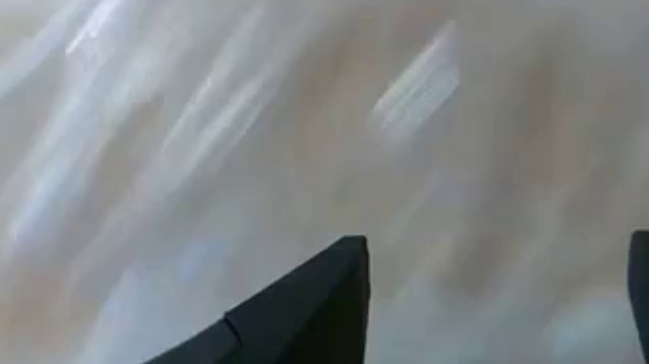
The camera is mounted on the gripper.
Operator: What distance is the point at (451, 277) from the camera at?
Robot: Roughly 16.1 cm from the viewpoint.
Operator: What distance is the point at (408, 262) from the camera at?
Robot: Roughly 16.6 cm from the viewpoint.
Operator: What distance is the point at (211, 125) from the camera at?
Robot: Roughly 19.5 cm from the viewpoint.
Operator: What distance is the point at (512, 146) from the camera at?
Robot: Roughly 15.7 cm from the viewpoint.
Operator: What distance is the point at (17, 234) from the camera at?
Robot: Roughly 22.1 cm from the viewpoint.
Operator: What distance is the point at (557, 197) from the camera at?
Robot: Roughly 15.1 cm from the viewpoint.
